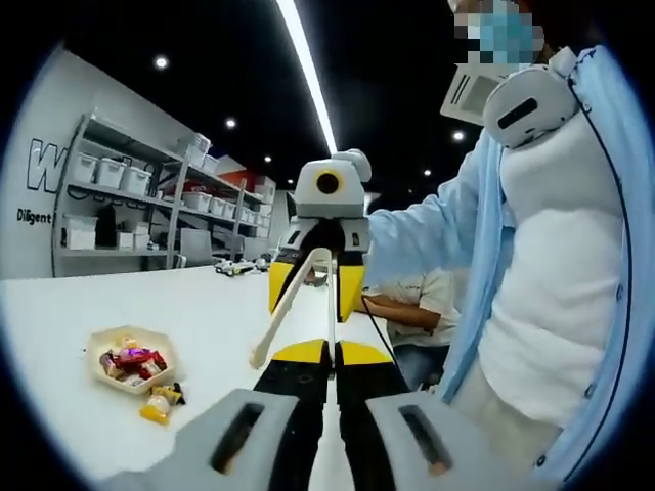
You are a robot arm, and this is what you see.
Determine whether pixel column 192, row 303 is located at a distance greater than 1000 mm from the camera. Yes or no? No.
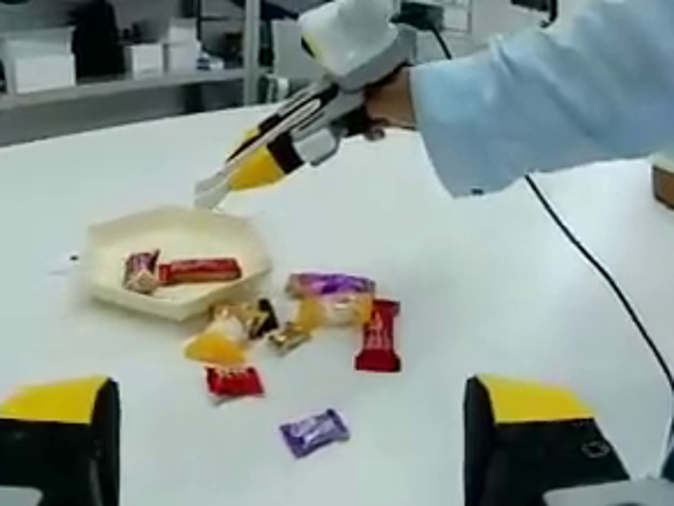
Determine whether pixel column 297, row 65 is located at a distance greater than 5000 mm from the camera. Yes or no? No.
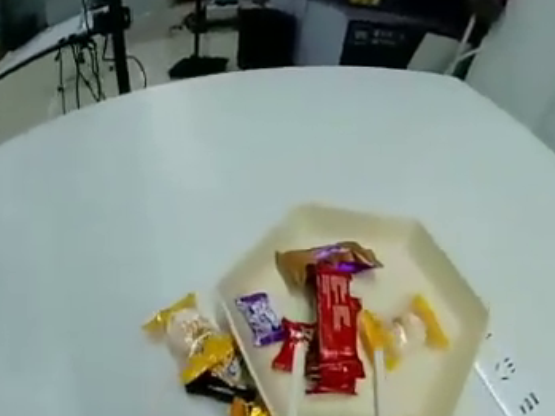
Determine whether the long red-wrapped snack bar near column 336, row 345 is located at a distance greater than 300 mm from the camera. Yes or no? No.
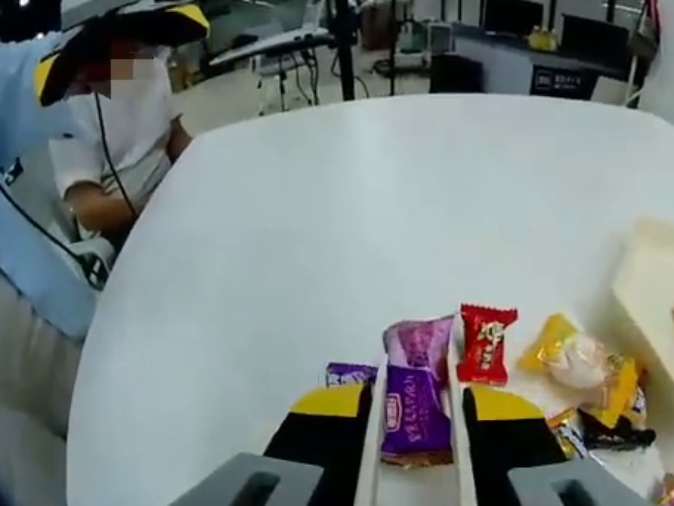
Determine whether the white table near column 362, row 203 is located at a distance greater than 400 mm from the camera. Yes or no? No.
